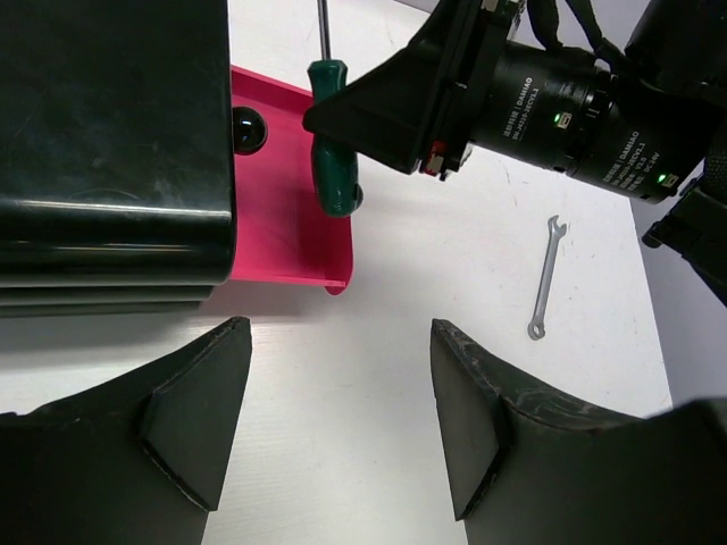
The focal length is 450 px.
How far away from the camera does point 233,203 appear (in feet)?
0.779

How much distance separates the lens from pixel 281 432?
40.1 centimetres

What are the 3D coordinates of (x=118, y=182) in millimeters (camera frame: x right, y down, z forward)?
(-113, -45, 212)

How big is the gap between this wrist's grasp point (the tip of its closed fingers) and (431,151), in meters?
0.137

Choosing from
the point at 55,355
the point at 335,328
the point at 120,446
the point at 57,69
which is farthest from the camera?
the point at 335,328

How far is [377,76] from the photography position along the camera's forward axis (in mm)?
246

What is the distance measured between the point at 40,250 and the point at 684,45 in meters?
0.297

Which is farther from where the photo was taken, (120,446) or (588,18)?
(588,18)

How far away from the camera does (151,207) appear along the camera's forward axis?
0.218 metres

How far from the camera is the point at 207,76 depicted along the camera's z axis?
0.243 m

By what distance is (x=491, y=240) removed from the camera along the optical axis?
56.9cm

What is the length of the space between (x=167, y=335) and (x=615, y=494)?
378 millimetres

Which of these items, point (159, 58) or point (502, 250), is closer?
point (159, 58)

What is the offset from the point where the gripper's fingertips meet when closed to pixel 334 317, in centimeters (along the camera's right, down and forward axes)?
(-1.5, 2.4, 29.9)

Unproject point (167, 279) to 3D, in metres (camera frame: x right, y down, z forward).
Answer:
(-0.101, 0.002, 0.241)

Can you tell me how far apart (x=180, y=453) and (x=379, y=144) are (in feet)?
0.682

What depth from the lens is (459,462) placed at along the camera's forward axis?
10.6 cm

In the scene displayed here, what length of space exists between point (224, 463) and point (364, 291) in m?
0.353

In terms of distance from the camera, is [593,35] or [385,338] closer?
[593,35]

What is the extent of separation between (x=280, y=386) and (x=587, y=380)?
0.426m

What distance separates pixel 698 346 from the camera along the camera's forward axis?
689mm

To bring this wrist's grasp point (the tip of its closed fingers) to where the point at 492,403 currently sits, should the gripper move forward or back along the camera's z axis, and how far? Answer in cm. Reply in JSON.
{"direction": "back", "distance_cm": 6.9}

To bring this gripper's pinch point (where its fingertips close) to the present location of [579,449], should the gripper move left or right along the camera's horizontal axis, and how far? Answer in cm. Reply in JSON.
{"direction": "right", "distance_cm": 3.0}

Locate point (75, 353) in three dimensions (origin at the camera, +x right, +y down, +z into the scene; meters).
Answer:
(-0.217, 0.060, 0.344)

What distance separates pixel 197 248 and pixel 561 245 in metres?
0.547

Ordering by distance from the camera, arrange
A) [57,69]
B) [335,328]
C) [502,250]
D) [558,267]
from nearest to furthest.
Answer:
[57,69]
[335,328]
[502,250]
[558,267]

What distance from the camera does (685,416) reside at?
0.039 meters
